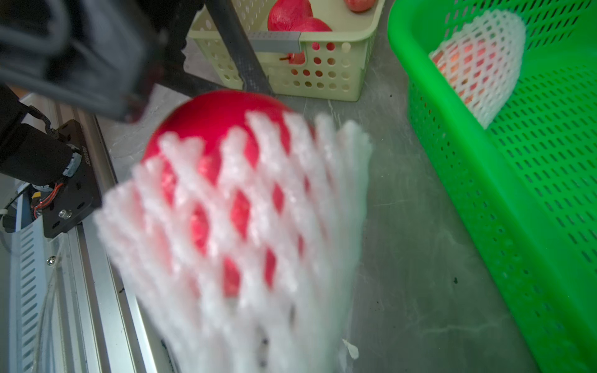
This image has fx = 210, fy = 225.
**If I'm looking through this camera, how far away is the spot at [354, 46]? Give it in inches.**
Around 7.5 inches.

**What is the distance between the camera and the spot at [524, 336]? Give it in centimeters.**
14.2 centimeters.

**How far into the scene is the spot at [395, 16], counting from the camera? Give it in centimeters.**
15.6 centimeters from the camera.

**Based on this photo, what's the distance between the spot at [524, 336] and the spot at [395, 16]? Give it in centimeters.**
About 22.8 centimeters apart.

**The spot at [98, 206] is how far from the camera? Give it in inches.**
It's 10.8 inches away.

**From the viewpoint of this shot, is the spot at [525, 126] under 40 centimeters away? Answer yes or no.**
Yes.

